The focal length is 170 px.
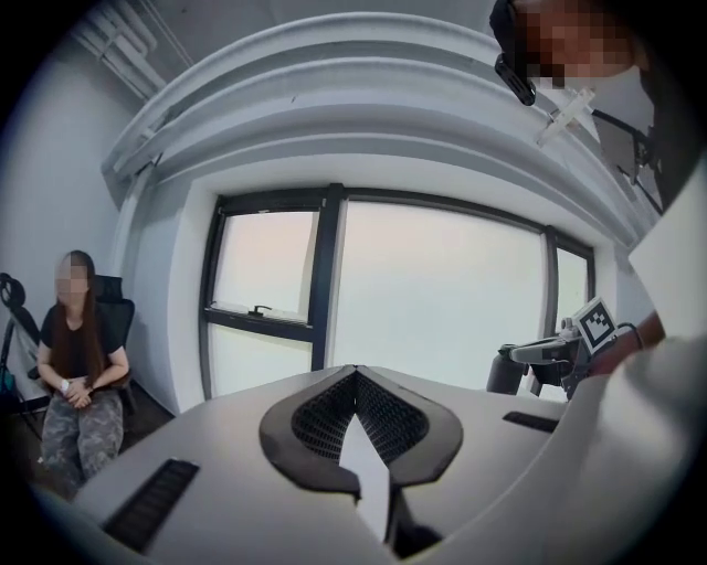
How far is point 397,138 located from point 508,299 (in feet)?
3.92

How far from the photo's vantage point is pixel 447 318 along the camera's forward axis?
91.2 centimetres

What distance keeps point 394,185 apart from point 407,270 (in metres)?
0.51

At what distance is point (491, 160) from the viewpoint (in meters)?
0.62

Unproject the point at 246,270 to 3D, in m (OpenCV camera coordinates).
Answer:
(-0.708, -0.083, 0.996)

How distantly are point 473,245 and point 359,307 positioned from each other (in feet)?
2.70

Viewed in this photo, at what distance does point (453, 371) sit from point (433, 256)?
2.416 feet

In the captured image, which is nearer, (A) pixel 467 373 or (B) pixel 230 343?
(A) pixel 467 373

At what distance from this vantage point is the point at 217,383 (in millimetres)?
982

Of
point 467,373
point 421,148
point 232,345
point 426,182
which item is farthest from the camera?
point 232,345

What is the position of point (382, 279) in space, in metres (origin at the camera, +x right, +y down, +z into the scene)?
(0.167, -0.021, 0.951)

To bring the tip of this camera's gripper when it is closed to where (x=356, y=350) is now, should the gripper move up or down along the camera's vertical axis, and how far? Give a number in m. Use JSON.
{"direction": "down", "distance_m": 0.343}

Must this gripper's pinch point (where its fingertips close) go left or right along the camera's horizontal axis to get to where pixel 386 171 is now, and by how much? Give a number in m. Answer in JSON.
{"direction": "right", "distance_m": 0.159}

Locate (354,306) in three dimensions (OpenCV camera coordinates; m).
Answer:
(0.001, 0.133, 0.956)

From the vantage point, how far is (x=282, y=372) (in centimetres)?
94.5

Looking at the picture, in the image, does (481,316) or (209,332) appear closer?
(481,316)

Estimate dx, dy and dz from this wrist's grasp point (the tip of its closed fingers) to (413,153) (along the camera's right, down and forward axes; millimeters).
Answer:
(273, -663, 533)

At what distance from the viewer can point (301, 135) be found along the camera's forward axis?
27.09 inches

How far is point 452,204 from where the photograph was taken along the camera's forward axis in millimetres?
898

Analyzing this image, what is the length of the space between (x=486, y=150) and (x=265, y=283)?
151.0 cm

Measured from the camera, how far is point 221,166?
71.8cm

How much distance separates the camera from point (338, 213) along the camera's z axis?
0.91 m

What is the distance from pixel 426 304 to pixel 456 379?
0.55 metres

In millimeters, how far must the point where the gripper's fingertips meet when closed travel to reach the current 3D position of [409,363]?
969

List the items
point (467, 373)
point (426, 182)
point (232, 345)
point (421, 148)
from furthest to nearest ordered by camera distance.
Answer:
point (232, 345) > point (467, 373) > point (426, 182) > point (421, 148)

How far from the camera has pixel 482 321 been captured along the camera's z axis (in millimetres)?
895
